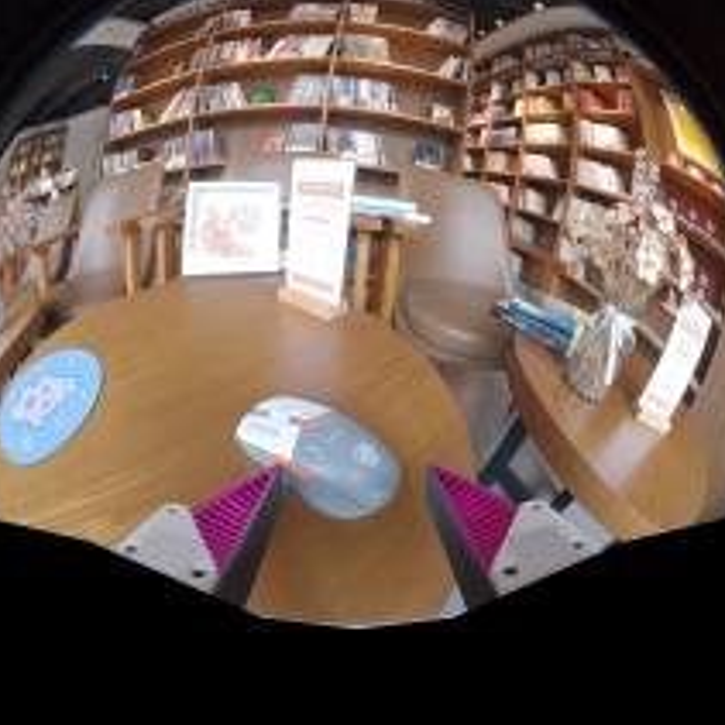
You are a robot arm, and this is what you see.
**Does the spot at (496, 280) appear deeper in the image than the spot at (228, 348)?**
yes

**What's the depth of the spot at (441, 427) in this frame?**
10.7 in

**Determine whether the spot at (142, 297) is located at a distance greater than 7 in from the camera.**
yes

